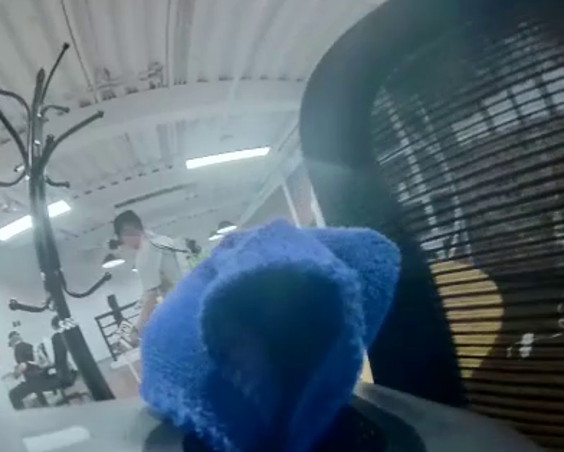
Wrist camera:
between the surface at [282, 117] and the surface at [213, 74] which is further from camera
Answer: the surface at [282, 117]
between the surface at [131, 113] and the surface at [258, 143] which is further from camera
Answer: the surface at [258, 143]
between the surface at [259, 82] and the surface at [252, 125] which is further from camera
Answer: the surface at [252, 125]
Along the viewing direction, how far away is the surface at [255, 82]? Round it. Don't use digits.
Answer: two hundred fifty-four centimetres
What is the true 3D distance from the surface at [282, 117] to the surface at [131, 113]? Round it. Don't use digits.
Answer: two hundred seventeen centimetres
